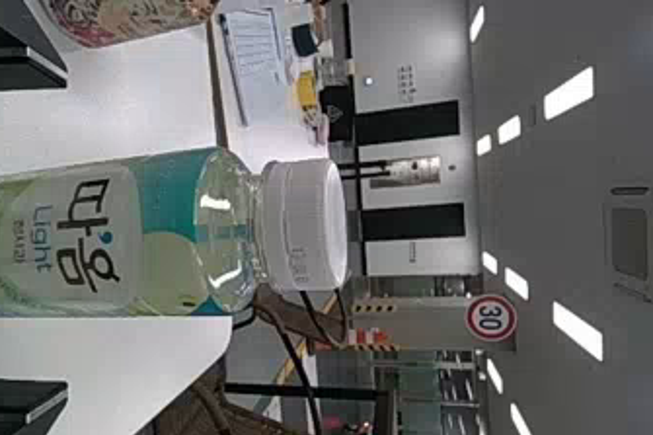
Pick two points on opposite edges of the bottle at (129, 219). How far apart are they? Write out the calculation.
Physical span: about 5.0 cm
Endpoints: (128, 158), (131, 314)
Span in the image = sqrt((131 - 128)^2 + (314 - 158)^2) = 156 px
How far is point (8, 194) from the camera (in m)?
0.14
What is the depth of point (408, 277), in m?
9.35
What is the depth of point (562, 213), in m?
4.57
